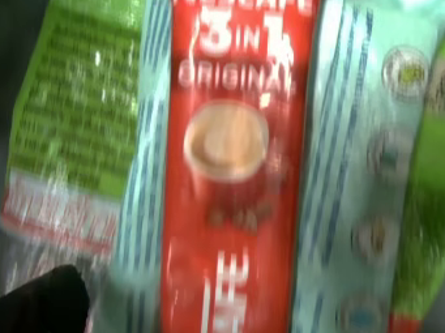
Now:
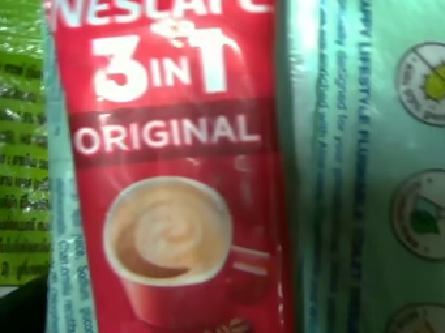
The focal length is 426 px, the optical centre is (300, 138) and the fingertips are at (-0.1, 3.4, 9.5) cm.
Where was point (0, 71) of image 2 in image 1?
[98, 28]
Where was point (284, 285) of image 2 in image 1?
[293, 189]
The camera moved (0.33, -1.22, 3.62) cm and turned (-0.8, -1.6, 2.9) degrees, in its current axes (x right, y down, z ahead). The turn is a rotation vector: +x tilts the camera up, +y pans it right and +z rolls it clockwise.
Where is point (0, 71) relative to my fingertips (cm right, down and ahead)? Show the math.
In image 1: (98, 28)
Lens distortion: small
Without the rotation = (98, 28) rotated by (0.8, 1.6, -2.9) degrees = (106, 33)
Shift in x = 106 − 0 = 106 px
Pixels from centre = 106 − 300 = -194 px
Depth = (focal length × move right − pixels from centre × move ahead) / shift = (426 × 0.33 − (-194) × 3.62) / 106 = (140.58 − (-702.28)) / 106 = 842.86 / 106 = 8.0 cm
Right of the camera = (x − centre x) × depth / focal length = (0 − 300) × 8.0 / 426 = -5.6 cm
Down from the camera = (y − centre y) × depth / focal length = (71 − 138) × 8.0 / 426 = -1.3 cm
From the fingertips = (right, down, depth) − fingertips = (-5.6, -1.3, 8.0) − (-0.1, 3.4, 9.5) = (-5.5, -4.7, -1.5) cm
Between the fingers? no
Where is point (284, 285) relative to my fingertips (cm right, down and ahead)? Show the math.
In image 1: (293, 189)
Lens distortion: small
Without the rotation = (293, 189) rotated by (0.8, 1.6, -2.9) degrees = (307, 183)
Shift in y = 183 − 285 = -102 px
Pixels from centre = 183 − 138 = 45 px
Depth = (focal length × move down − pixels from centre × move ahead) / shift = (426 × (-1.22) − 45 × 3.62) / (-102) = (-519.72 − 162.9) / (-102) = -682.62 / (-102) = 6.7 cm
Right of the camera = (x − centre x) × depth / focal length = (284 − 300) × 6.7 / 426 = -0.3 cm
Down from the camera = (y − centre y) × depth / focal length = (285 − 138) × 6.7 / 426 = 2.3 cm
From the fingertips = (right, down, depth) − fingertips = (-0.3, 2.3, 6.7) − (-0.1, 3.4, 9.5) = (-0.2, -1.1, -2.8) cm
Between the fingers? no
